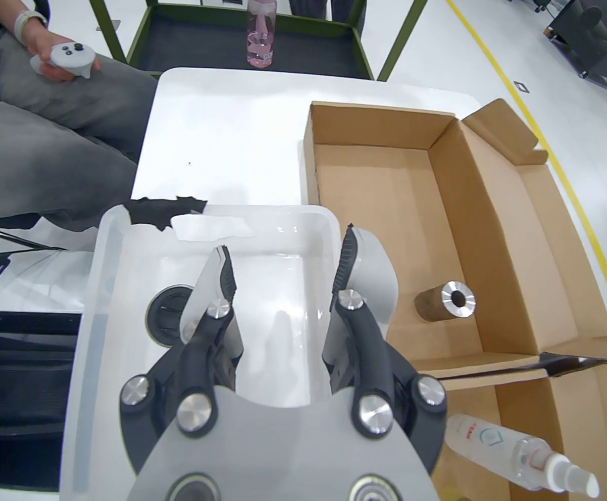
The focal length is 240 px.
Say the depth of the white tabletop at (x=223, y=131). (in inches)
13.8 inches.
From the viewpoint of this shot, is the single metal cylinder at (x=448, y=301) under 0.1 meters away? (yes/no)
No.
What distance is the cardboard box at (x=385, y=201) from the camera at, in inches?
13.5 inches.
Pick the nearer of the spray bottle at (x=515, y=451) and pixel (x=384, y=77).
The spray bottle at (x=515, y=451).
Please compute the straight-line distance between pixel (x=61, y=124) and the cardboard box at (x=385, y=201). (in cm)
61.2 centimeters.
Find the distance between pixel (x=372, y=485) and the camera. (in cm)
4.7 centimeters.
